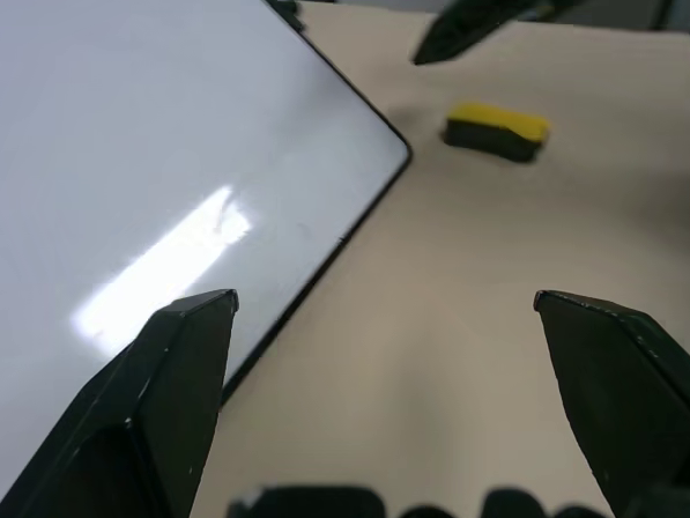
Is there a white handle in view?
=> Nope
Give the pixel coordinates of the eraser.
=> (496, 131)
